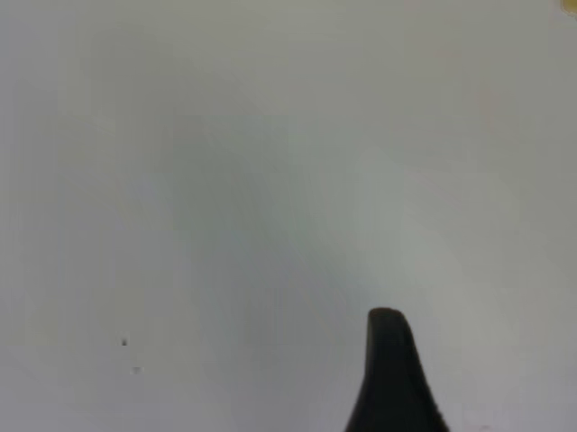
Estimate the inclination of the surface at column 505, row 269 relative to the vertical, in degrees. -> 90
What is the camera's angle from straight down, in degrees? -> 9
